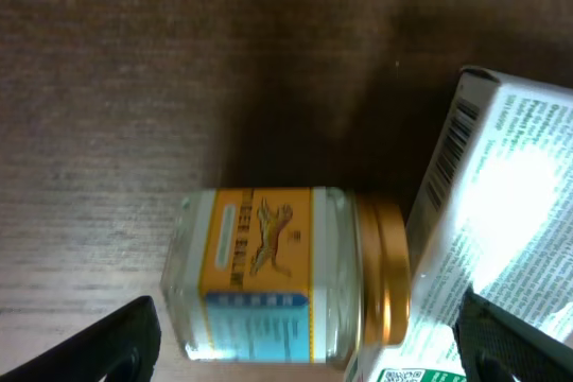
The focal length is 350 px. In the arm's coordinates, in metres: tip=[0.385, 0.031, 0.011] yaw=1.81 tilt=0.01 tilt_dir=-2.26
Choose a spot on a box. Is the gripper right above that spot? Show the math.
Box: pixel (527, 224)
Spot straight below the gripper: (307, 313)
Gap right in the image ≈ 0.050 m
Gap up in the image ≈ 0.031 m
Image right, in the arm's axes = (cos(yaw), sin(yaw)) = (cos(1.81), sin(1.81)) = (-0.237, 0.972)
Image up, in the arm's axes = (-sin(yaw), cos(yaw)) = (-0.972, -0.237)
Move = gap right * image right + gap up * image up = 0.050 * (-0.237, 0.972) + 0.031 * (-0.972, -0.237) = (-0.042, 0.041) m
Target = tip + move = (0.385, 0.031) + (-0.042, 0.041) = (0.343, 0.072) m
Length of the move = sqrt((-0.042)^2 + 0.041^2) = 0.059 m
Lined up (within 0.02 m)? 0.059 >= 0.02, so no
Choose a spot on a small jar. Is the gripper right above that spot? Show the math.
Small jar: pixel (287, 281)
Spot straight below the gripper: (307, 313)
Gap right in the image ≈ -0.004 m
Gap up in the image ≈ 0.025 m
Image right, in the arm's axes = (cos(yaw), sin(yaw)) = (cos(1.81), sin(1.81)) = (-0.237, 0.972)
Image up, in the arm's axes = (-sin(yaw), cos(yaw)) = (-0.972, -0.237)
Move = gap right * image right + gap up * image up = -0.004 * (-0.237, 0.972) + 0.025 * (-0.972, -0.237) = (-0.023, -0.010) m
Target = tip + move = (0.385, 0.031) + (-0.023, -0.010) = (0.362, 0.021) m
Length of the move = sqrt((-0.023)^2 + (-0.010)^2) = 0.025 m
Lined up (within 0.02 m)? 0.025 >= 0.02, so no
